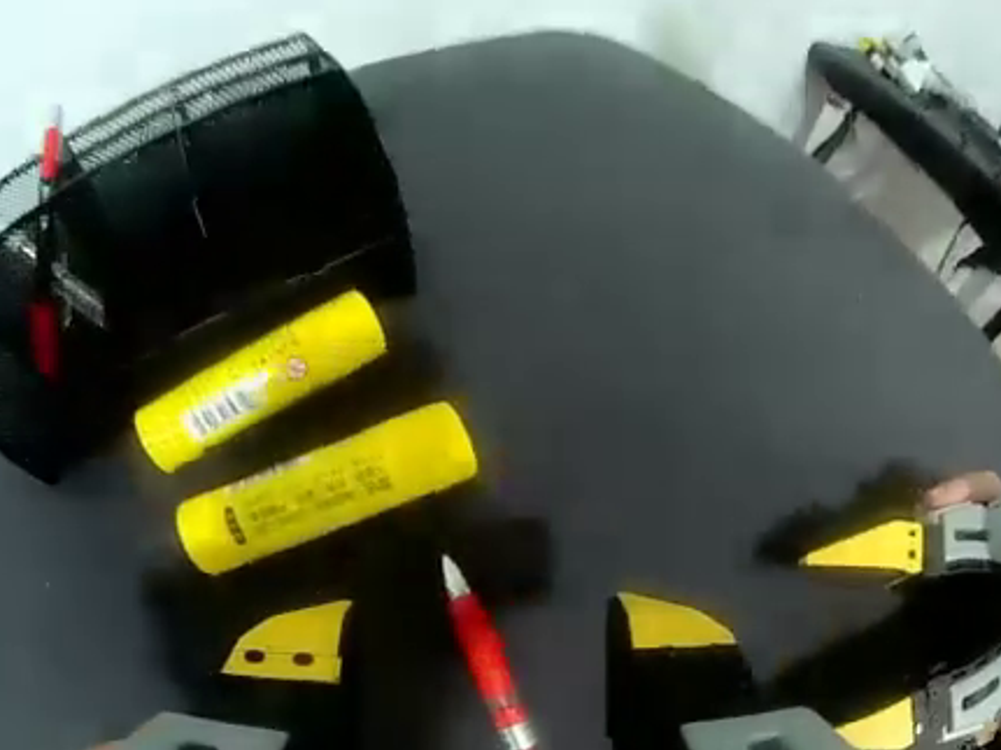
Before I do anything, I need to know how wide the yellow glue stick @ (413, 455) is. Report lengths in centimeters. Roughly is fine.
The physical width of the yellow glue stick @ (413, 455) comes out to 3 cm.
